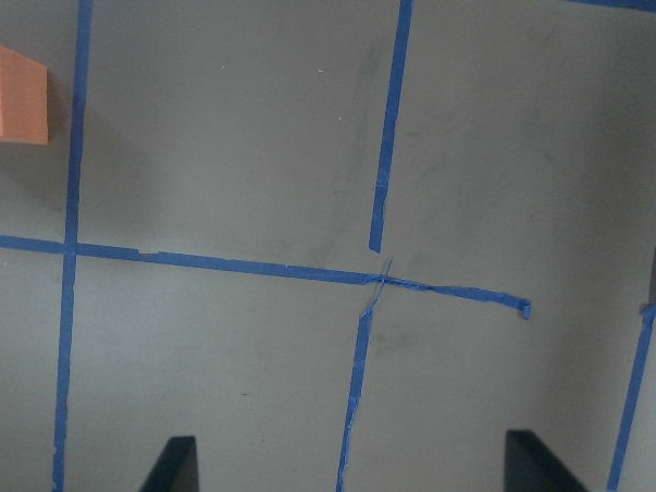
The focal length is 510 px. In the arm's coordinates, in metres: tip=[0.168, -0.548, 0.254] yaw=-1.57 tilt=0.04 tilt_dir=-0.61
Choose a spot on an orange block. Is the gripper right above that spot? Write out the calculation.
Orange block: pixel (1, 82)
Going straight down, the gripper lands at: (320, 311)
Gap right in the image ≈ -0.210 m
Gap up in the image ≈ 0.169 m
Image right, in the arm's axes = (cos(yaw), sin(yaw)) = (cos(-1.57), sin(-1.57)) = (0.001, -1.000)
Image up, in the arm's axes = (-sin(yaw), cos(yaw)) = (1.000, 0.001)
Move = gap right · image right + gap up · image up = -0.210 · (0.001, -1.000) + 0.169 · (1.000, 0.001) = (0.169, 0.210) m
Target = tip + move = (0.168, -0.548) + (0.169, 0.210) = (0.337, -0.338) m
Distance to move = √(0.169² + 0.210²) = 0.270 m
Lined up (within 0.02 m)? 0.270 ≥ 0.02, so no
